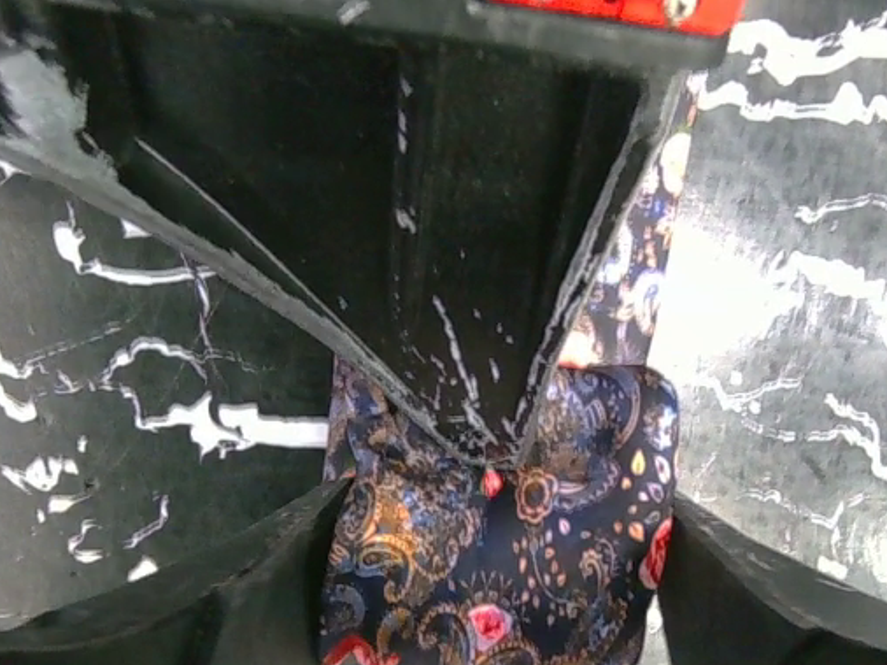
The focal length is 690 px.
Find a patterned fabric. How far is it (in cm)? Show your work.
Location: (493, 581)
Endpoints: (338, 519), (669, 536)
Size in pixels = sqrt((669 - 338)**2 + (536 - 519)**2) = 331 px
Actual size ~ 5.8 cm
Depth = focal length * actual size / size in pixels = 690 * 5.8 / 331 = 12.1 cm
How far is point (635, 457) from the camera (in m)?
0.120
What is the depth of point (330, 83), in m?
0.069
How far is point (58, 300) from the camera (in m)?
0.139
